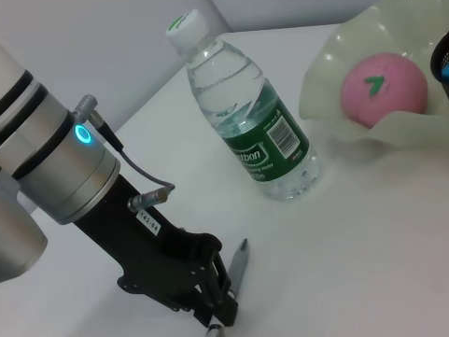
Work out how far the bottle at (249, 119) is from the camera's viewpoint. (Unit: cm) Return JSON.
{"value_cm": 44.7}
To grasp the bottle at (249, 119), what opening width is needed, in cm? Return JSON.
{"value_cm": 5.9}
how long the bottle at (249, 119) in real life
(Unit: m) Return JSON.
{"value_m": 0.181}
